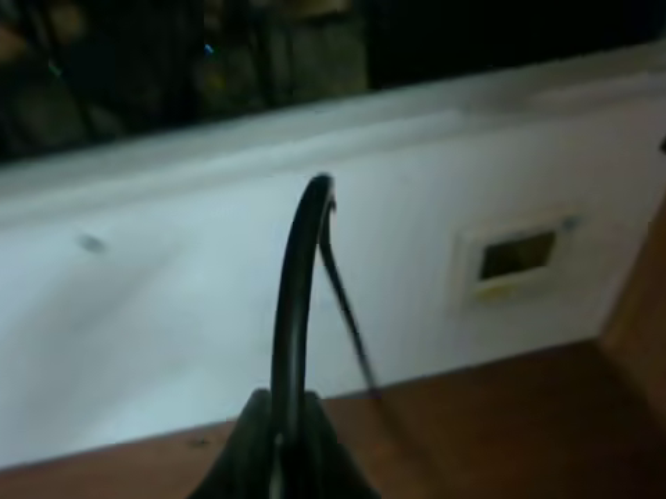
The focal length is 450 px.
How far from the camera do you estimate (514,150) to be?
1.431 feet

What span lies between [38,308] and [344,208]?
32.5 cm

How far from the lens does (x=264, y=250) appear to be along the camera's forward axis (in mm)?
449

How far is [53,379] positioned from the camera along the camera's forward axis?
1.635 ft

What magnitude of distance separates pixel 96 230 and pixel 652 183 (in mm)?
562

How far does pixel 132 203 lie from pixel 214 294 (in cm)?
13.6

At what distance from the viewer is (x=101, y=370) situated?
1.668ft

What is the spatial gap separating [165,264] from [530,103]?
36.8cm

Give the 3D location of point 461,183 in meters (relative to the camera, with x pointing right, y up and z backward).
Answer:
(0.123, 0.064, -0.450)

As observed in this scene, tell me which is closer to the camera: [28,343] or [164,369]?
[28,343]

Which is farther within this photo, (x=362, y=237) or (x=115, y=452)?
(x=115, y=452)

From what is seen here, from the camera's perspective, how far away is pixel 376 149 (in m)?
0.407

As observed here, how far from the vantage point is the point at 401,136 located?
405mm

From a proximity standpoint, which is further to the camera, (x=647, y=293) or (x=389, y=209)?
(x=647, y=293)

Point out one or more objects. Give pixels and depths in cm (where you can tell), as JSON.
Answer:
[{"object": "black cable", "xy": [296, 290]}, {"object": "white wall", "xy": [126, 319], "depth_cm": 46.6}]

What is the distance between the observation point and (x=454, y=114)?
40.8 centimetres

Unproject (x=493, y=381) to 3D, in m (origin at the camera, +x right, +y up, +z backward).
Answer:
(0.217, -0.181, -0.639)

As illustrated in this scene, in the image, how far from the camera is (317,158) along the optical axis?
401 mm
